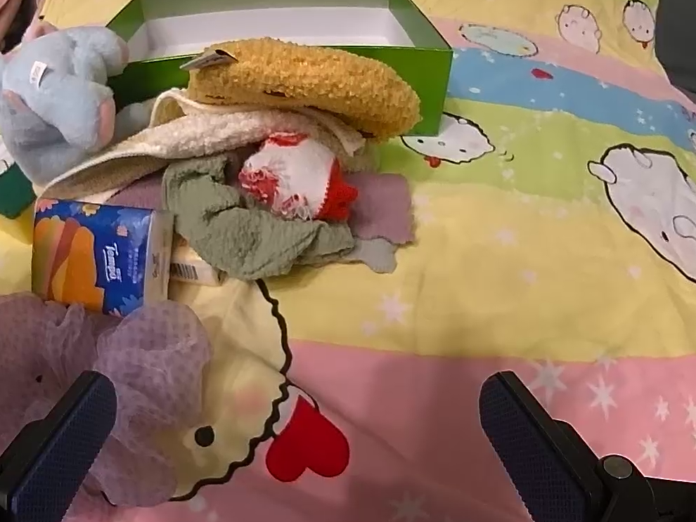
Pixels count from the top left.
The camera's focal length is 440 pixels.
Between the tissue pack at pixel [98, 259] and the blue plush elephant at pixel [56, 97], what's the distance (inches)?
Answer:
Around 3.2 inches
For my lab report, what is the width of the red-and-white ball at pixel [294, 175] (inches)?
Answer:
Around 2.0 inches
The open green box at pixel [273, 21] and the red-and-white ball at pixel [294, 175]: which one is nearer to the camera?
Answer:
The red-and-white ball
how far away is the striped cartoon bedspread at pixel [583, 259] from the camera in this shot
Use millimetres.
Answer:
Around 217 millimetres
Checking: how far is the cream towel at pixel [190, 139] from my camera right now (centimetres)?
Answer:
Around 19.6 centimetres
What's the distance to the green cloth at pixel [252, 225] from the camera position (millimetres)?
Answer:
Around 202 millimetres
